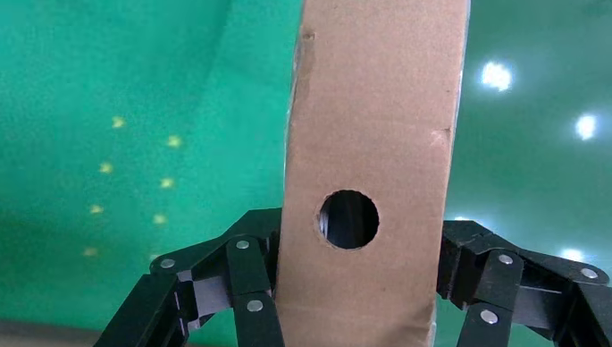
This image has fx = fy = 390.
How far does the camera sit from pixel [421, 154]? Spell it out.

Eleven centimetres

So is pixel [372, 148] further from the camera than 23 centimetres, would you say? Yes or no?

No

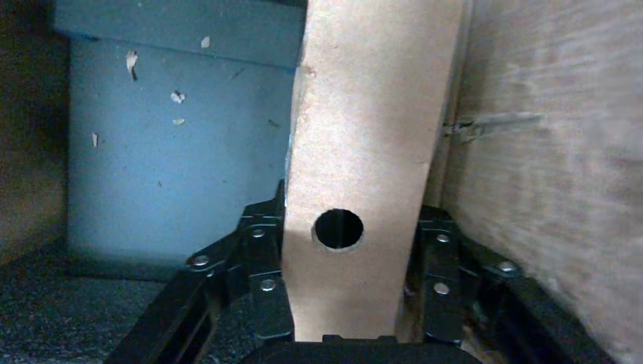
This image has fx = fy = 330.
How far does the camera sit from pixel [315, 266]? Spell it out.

Twelve centimetres

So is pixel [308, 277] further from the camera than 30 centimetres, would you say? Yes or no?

No

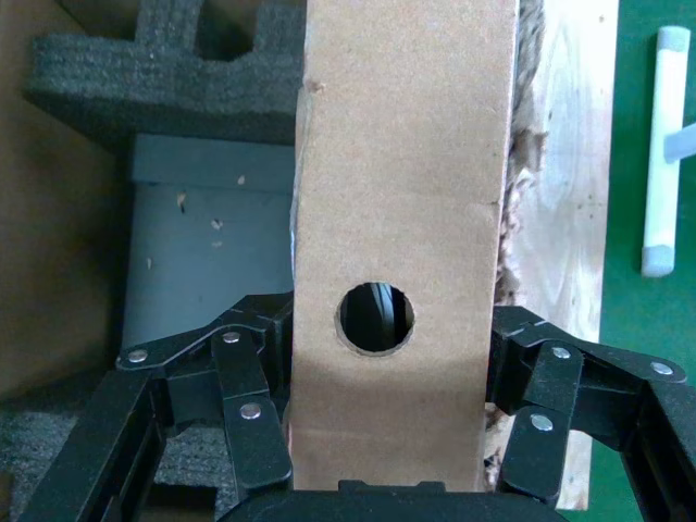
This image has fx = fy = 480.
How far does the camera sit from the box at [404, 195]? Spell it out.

Eleven centimetres

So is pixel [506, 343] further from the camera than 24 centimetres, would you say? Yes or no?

No

